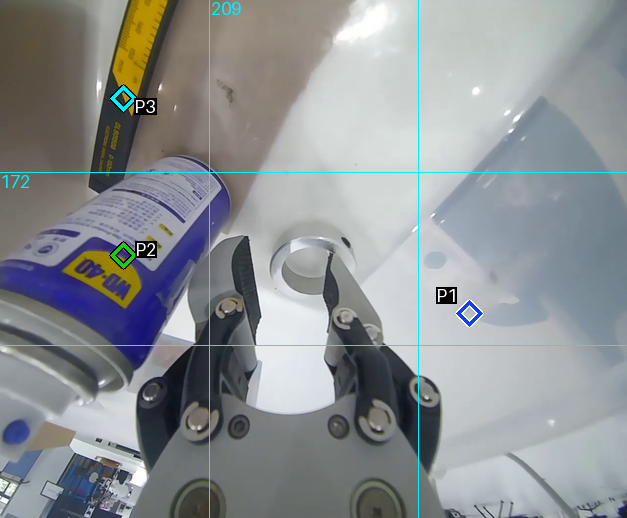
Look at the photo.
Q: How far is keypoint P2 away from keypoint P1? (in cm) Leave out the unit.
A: 21.6
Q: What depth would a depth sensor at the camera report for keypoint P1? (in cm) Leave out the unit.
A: 17.5
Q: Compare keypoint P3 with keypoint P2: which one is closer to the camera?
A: keypoint P2
